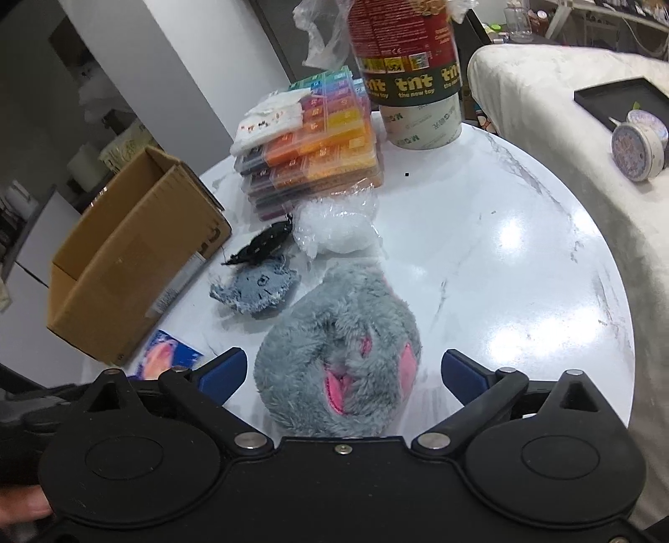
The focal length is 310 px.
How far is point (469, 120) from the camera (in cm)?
137.0
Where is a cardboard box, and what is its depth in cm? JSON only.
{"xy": [136, 247], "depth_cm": 22.4}
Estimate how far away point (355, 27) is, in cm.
19.6
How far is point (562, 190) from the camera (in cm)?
20.9
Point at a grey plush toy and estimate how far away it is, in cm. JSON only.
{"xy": [338, 364], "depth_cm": 14.1}
